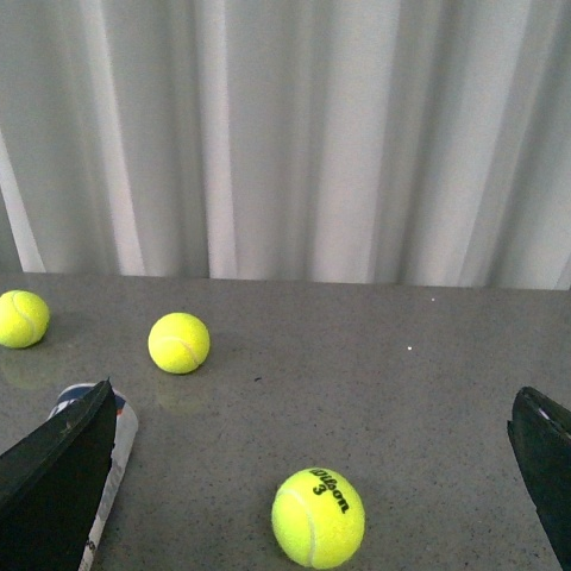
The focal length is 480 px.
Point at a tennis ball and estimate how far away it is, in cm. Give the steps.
Position in the image: (317, 518)
Opposite edges: (271, 518), (365, 518)
Size in the image = 365 - 271 = 94 px
True size: about 6.6 cm
Depth = focal length * true size / size in the image = 480 * 6.6 / 94 = 33.7 cm
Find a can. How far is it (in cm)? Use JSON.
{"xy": [126, 431], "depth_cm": 44.1}
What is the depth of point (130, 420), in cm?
45.6
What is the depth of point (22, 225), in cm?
69.2
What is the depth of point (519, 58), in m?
0.57
